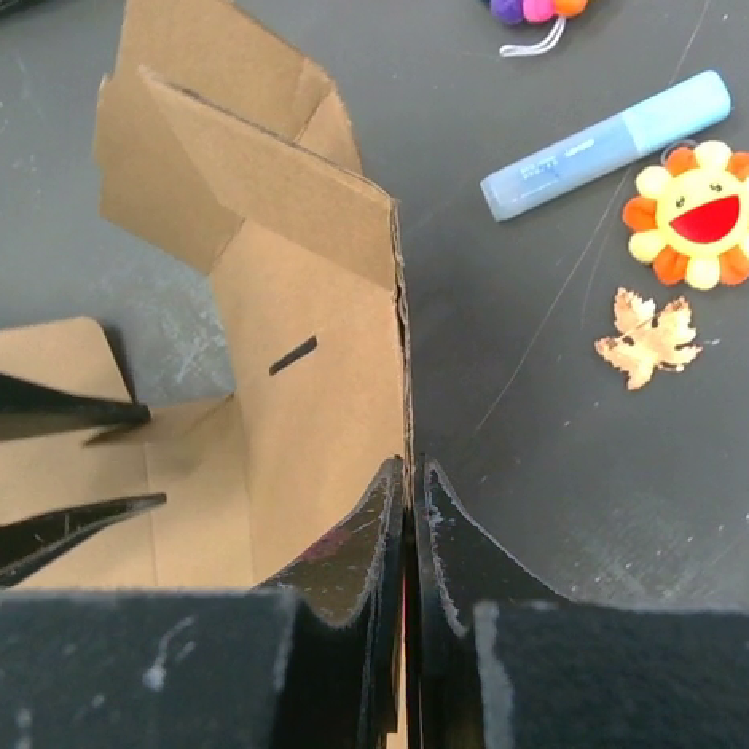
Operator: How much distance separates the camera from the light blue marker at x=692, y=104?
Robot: 11.1 inches
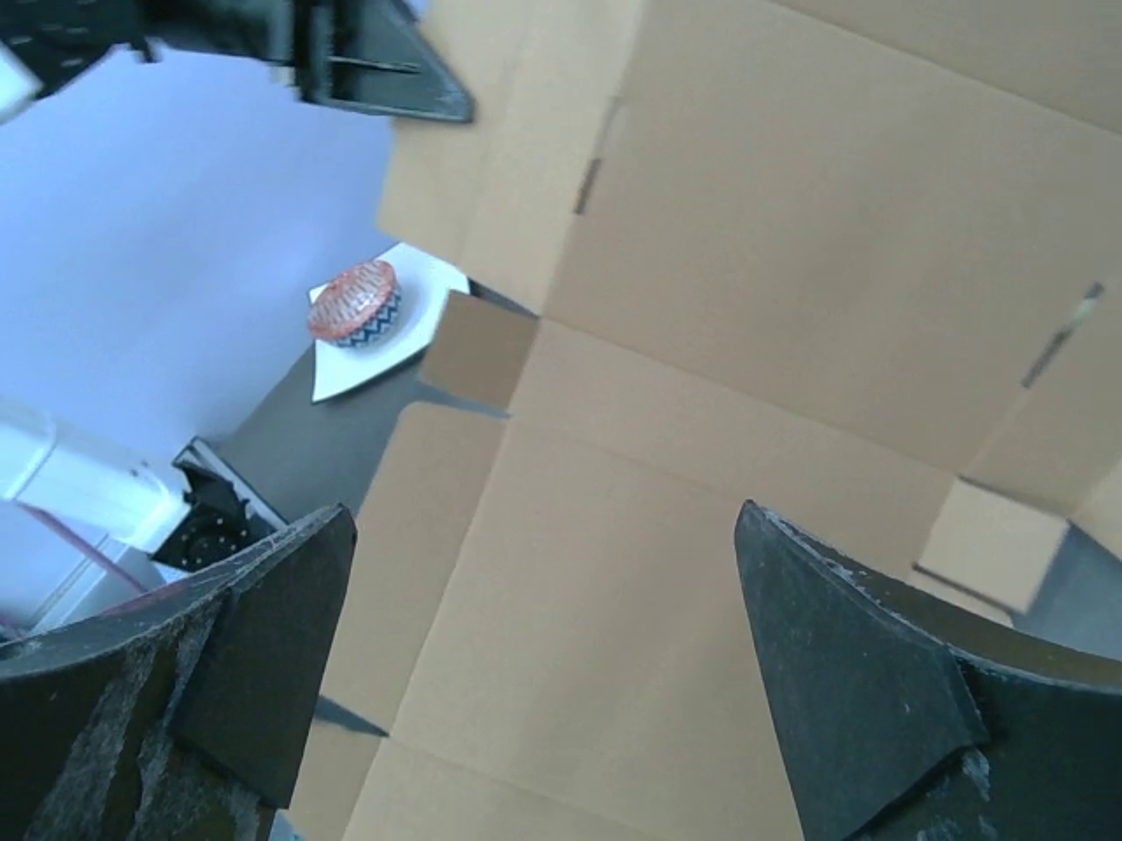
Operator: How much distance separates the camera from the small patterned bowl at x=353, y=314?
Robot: 29.5 inches
